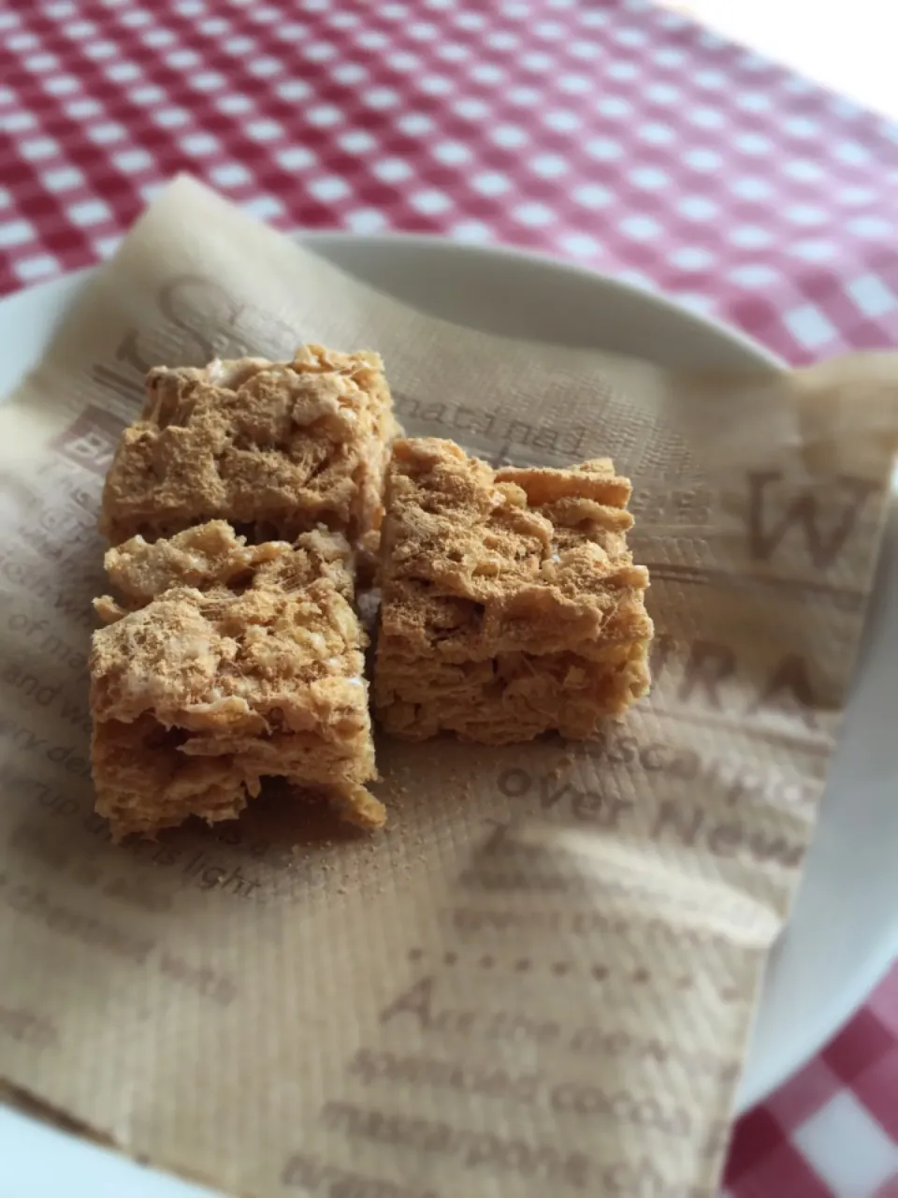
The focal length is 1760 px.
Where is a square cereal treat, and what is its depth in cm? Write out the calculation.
Location: (229, 679)
Endpoints: (148, 833), (306, 533)
Size in the image = √((306 - 148)² + (833 - 533)²) = 339 px
Actual size ≈ 4.3 cm
Depth = focal length × actual size / size in the image = 1760 × 4.3 / 339 = 22.3 cm
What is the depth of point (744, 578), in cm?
24.4
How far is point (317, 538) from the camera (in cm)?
24.0
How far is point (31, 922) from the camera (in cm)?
21.5
